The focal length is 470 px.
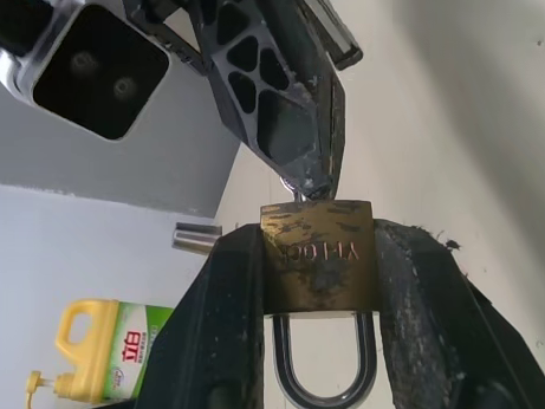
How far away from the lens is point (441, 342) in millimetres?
62

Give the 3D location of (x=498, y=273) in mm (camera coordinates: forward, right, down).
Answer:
(172, 84, 26)

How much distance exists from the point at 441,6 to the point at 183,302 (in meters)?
0.225

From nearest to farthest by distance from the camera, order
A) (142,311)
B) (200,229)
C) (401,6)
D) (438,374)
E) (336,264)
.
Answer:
(438,374) → (336,264) → (401,6) → (142,311) → (200,229)

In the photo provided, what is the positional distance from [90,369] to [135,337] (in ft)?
0.200

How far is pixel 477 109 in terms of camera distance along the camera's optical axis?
0.198 meters

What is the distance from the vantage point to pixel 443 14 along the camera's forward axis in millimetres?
233

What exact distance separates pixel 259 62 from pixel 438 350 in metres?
0.076

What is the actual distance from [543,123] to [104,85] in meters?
0.154

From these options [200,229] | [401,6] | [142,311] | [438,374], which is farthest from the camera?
[200,229]

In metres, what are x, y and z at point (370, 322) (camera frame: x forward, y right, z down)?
(0.095, 0.020, 0.024)

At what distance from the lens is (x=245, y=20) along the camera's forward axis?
0.370 feet

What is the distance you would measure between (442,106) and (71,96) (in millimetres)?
164

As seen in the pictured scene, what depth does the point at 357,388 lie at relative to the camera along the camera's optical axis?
0.307ft

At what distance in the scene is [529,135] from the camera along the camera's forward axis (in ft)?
0.548

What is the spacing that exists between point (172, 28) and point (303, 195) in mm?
68

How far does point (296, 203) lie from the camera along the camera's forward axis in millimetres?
97

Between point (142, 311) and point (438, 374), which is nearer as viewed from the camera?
point (438, 374)

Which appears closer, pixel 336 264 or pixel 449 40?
pixel 336 264

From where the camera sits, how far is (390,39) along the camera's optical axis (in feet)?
0.936

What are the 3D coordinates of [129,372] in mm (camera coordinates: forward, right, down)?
(554, -170, 200)

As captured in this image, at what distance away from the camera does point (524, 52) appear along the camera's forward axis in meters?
0.175

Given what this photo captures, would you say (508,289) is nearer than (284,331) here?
No
